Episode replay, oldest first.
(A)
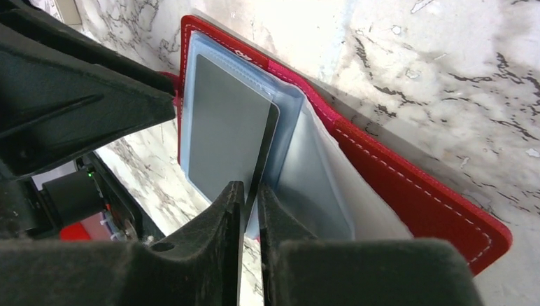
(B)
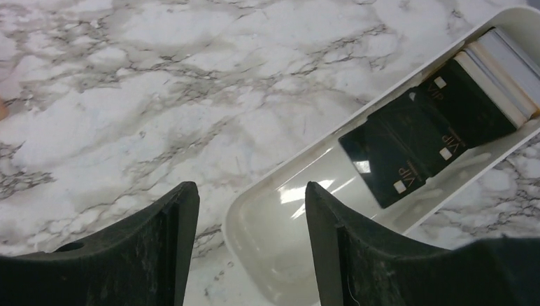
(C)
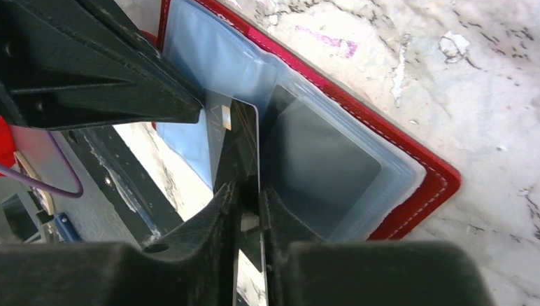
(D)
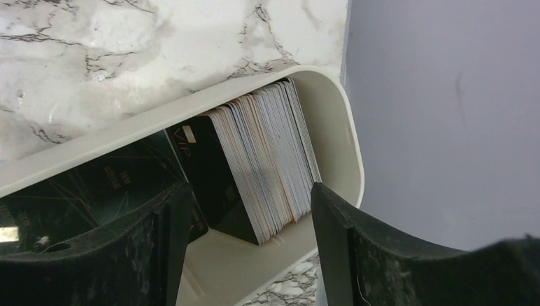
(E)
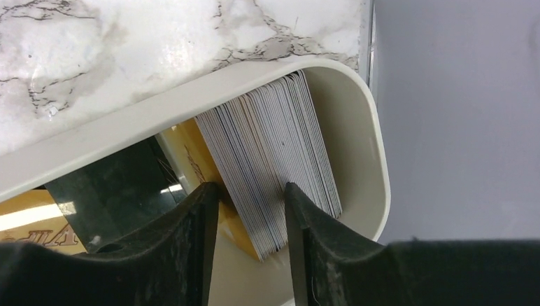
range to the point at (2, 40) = 133mm.
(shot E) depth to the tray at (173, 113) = 117mm.
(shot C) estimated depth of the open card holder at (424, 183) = 108mm.
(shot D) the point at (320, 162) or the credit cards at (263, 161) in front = The credit cards at (263, 161).
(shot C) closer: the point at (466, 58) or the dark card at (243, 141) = The point at (466, 58).
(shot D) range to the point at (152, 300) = 93mm.
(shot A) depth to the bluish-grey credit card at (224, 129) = 149mm.
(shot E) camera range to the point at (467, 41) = 187mm.
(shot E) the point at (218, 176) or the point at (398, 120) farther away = The point at (398, 120).
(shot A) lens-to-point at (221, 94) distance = 142mm.
